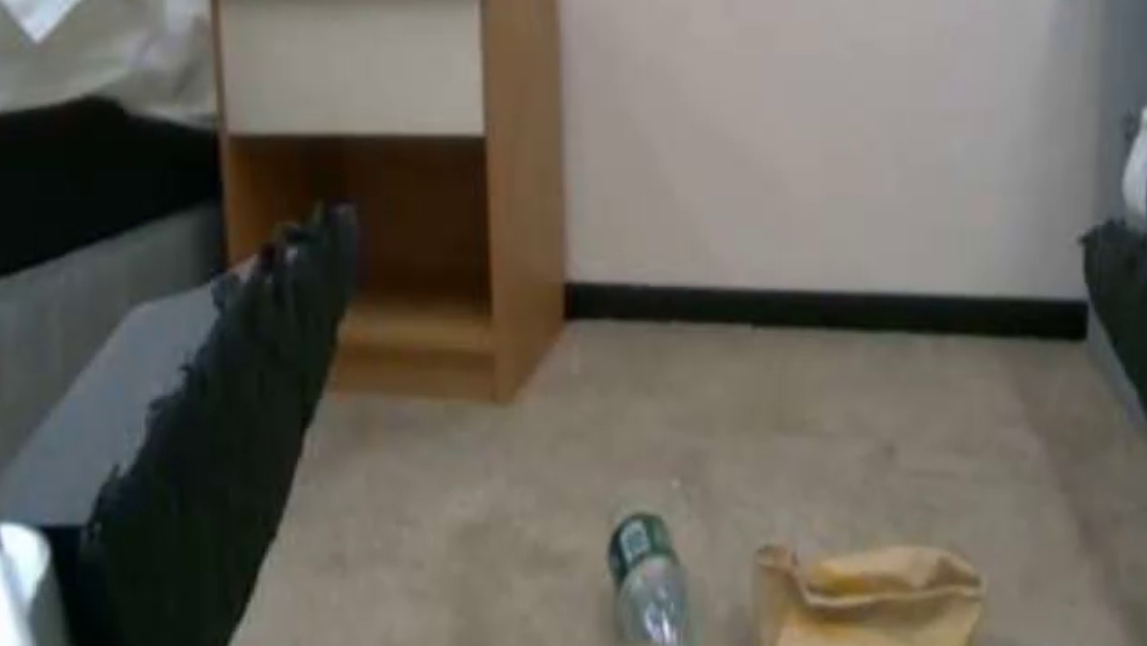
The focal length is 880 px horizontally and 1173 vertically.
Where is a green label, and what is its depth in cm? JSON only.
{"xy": [643, 536], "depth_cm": 77.6}
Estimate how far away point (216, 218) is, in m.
1.295
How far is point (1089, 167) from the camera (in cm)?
133.6
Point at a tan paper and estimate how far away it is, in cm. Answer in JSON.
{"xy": [884, 617], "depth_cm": 71.6}
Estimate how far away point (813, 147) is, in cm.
140.6
